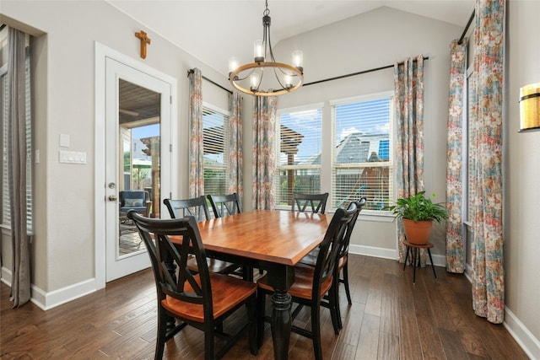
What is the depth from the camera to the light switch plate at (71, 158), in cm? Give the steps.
Edge pixels: (59, 156), (86, 158)
True span across the view ≈ 26.5 cm
Apparent span = √((86 - 59)² + (158 - 156)²) = 27 px
Focal length ≈ 230 px
Distance from the camera = focal length × true span / apparent span = 230 × 26.5 / 27 = 225.7 cm
